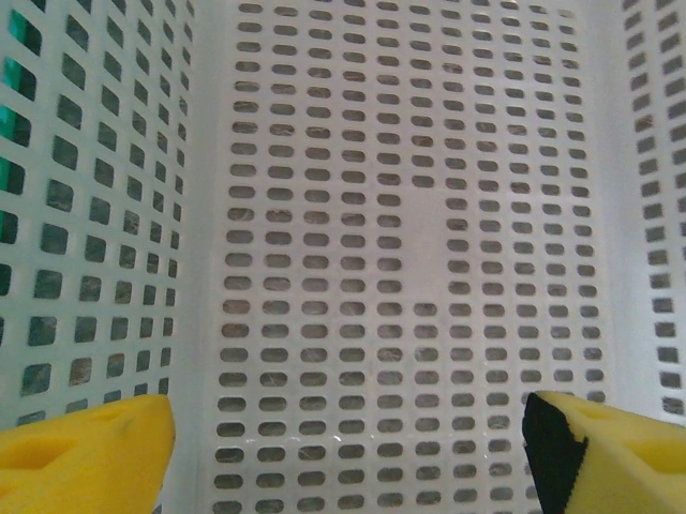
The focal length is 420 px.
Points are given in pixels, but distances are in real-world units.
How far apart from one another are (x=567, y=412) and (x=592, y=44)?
20.9cm

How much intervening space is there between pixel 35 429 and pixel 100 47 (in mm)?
101

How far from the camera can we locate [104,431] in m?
0.074

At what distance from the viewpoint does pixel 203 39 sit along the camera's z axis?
17.5cm

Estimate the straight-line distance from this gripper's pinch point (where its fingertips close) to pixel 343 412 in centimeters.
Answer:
8.1

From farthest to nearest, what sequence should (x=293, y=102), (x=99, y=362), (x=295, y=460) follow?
(x=293, y=102) → (x=295, y=460) → (x=99, y=362)

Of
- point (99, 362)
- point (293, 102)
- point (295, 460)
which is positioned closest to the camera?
point (99, 362)

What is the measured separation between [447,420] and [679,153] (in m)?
0.147

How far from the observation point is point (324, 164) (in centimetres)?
18.3

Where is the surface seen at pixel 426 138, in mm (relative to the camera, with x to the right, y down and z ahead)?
(41, -55, 195)

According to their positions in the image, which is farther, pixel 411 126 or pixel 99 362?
pixel 411 126

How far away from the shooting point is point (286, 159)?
0.180 meters

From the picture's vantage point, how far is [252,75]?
0.183m

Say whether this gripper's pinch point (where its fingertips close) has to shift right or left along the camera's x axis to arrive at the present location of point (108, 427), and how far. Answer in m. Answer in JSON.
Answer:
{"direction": "left", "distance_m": 0.042}

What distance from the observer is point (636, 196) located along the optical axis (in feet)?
0.615

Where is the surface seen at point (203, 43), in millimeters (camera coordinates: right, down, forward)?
(-56, -90, 175)

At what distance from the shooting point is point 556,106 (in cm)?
20.7

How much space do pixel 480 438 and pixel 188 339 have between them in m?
0.128

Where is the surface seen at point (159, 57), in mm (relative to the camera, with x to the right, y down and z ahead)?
(-63, -71, 149)

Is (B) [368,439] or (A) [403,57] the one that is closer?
(B) [368,439]

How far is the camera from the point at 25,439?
0.237 feet

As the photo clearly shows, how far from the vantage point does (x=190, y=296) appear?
165 millimetres

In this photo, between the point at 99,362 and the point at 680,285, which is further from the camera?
the point at 680,285

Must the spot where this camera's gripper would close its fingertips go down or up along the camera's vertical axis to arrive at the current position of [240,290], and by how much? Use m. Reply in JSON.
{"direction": "up", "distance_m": 0.022}

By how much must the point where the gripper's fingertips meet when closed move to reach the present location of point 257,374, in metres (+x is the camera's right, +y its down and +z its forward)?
(-0.033, 0.011, 0.072)

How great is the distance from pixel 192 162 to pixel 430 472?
0.160m

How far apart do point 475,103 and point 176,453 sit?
19.8 centimetres
